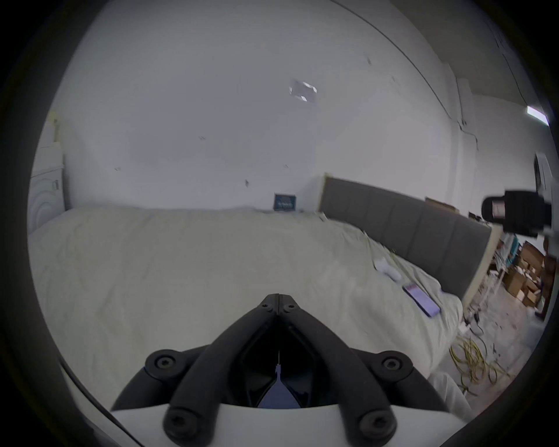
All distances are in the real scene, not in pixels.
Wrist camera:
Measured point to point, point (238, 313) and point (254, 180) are 964 mm apart.
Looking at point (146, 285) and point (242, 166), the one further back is point (242, 166).
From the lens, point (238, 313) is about 319 mm away.
